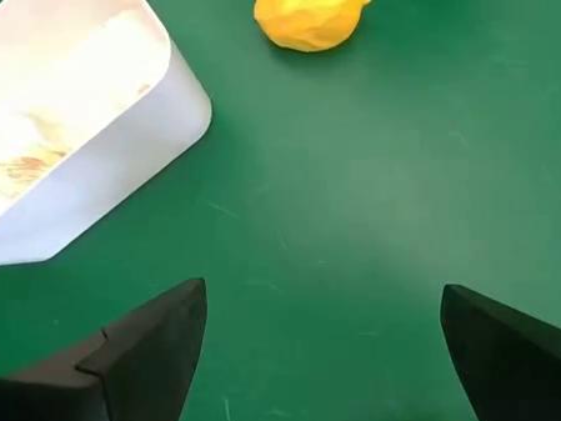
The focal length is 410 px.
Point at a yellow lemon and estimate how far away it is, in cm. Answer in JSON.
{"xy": [306, 25], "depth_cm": 23.8}
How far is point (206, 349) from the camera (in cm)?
26.1
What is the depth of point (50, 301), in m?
0.288
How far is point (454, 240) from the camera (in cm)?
23.9
